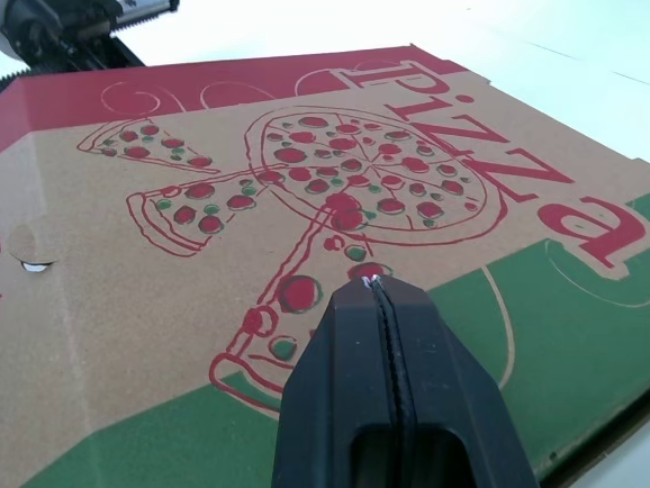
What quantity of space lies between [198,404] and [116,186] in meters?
0.086

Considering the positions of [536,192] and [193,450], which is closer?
[193,450]

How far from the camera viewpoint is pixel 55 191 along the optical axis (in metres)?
0.139

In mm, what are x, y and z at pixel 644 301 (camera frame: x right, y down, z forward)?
(95, 17, 126)

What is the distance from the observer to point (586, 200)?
16.2 cm

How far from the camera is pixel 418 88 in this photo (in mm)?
227

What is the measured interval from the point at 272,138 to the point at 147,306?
0.092m

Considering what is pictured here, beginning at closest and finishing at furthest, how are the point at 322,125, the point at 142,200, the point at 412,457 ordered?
the point at 412,457 → the point at 142,200 → the point at 322,125

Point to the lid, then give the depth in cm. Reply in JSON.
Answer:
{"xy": [316, 202], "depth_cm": 14.9}

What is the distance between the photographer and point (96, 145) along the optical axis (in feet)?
0.530

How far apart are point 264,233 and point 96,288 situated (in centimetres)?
4.8

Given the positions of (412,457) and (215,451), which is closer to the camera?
(412,457)

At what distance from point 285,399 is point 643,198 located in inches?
6.61

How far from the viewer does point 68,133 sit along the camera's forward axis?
16.5cm

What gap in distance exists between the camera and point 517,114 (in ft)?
0.696

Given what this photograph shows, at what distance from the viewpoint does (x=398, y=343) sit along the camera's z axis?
7.0cm

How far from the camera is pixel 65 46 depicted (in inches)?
8.98

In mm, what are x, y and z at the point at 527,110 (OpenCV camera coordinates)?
(101, -67, 216)
